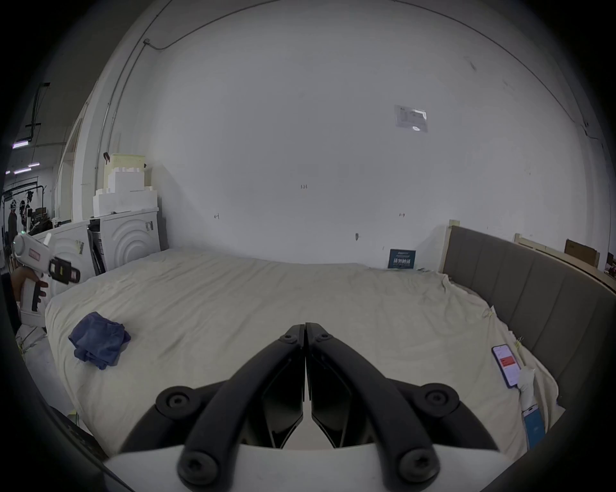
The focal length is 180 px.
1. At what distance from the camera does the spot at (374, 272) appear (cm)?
96.8 cm
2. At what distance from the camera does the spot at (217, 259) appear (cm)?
107.5 cm
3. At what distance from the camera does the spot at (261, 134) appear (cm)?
102.9 cm
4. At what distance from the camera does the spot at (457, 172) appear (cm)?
86.3 cm
